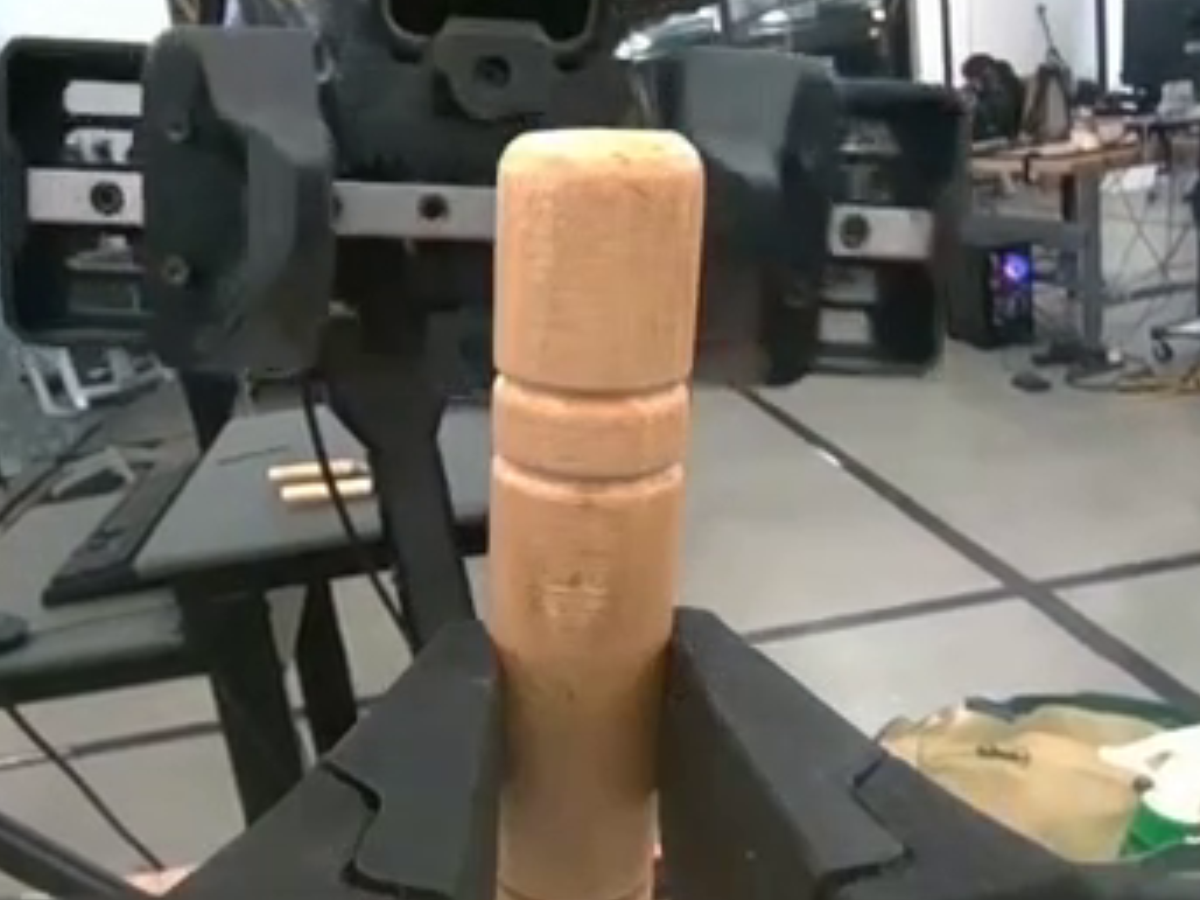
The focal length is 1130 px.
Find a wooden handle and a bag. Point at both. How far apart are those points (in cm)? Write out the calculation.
Wooden handle: at (596, 257), depth: about 8.6 cm
Bag: at (1009, 751), depth: about 58.2 cm
Gap in the image plane: about 31.8 cm
Depth gap = 58.2 - 8.6 = 49.6 cm
Straight-line distance = sqrt(gap in the image plane^2 + depth gap^2) = sqrt(31.8^2 + 49.6^2) = 58.9 cm
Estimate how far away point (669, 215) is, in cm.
8.6
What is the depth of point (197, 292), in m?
0.201
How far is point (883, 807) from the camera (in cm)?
6.8
